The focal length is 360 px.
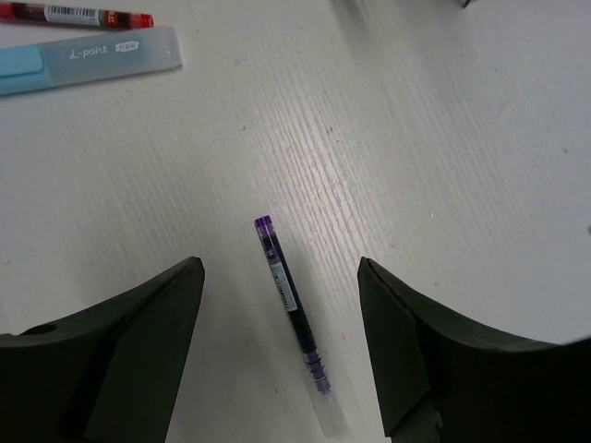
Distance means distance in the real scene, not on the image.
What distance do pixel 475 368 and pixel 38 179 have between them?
0.24 meters

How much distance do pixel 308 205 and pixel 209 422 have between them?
0.474 feet

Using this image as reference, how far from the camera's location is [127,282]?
21.4cm

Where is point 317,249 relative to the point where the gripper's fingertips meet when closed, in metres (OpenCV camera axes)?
(0.019, -0.003, 0.074)

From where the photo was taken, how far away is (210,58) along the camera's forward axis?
8.62 inches

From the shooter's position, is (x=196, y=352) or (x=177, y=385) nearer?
(x=177, y=385)

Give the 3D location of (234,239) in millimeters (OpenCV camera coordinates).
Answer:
(-37, 8, 219)

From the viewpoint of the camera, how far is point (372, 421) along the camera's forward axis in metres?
0.23

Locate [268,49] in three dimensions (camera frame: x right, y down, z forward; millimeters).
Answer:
(-17, -110, 222)

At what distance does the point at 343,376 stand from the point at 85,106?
8.88 inches

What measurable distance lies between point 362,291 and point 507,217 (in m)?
0.14

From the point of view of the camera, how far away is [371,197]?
0.742 feet

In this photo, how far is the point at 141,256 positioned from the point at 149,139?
70mm

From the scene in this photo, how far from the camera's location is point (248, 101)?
221mm

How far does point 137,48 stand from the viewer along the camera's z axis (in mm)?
204

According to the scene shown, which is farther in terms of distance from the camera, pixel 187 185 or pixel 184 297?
pixel 187 185

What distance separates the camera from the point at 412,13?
9.05 inches

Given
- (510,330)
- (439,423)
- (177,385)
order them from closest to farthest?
(439,423) < (177,385) < (510,330)

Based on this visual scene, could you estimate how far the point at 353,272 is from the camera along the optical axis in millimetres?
225

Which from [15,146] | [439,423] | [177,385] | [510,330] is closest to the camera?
[439,423]

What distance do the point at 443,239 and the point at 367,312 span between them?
11.5 centimetres

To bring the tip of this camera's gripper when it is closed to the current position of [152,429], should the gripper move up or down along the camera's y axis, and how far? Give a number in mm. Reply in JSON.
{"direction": "down", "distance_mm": 40}

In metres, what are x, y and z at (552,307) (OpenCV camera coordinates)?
(0.169, 0.053, 0.235)

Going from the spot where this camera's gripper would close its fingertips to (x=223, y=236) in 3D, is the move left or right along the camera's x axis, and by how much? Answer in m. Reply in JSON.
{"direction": "left", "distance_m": 0.037}

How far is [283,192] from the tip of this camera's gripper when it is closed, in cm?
8.2

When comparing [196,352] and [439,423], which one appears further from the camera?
[196,352]

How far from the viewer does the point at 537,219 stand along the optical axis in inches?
9.26
